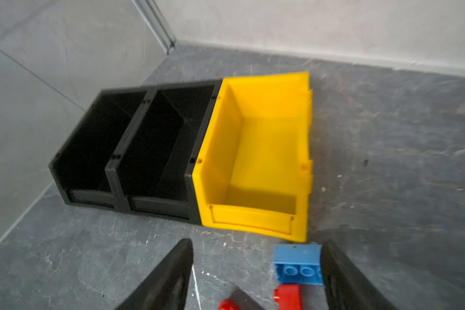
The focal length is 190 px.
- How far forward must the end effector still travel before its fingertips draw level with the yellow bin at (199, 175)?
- 11.0cm
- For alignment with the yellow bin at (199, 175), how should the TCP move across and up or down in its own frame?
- left 6.2cm / down 4.1cm
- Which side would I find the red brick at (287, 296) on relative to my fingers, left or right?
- right
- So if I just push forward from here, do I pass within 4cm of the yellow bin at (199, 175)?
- no
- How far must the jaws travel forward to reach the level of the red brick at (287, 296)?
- 3.6cm
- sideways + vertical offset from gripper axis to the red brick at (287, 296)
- right 2.9cm / down 11.7cm
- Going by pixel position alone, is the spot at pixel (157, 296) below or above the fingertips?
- below
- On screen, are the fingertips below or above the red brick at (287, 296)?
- above
